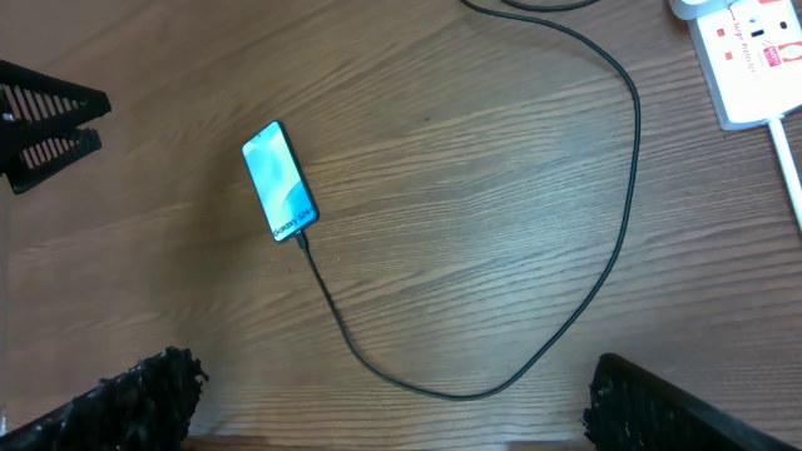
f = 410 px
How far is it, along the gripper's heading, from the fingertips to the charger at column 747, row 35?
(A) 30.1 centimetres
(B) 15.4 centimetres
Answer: A
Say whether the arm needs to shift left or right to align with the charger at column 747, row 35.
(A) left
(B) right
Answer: B
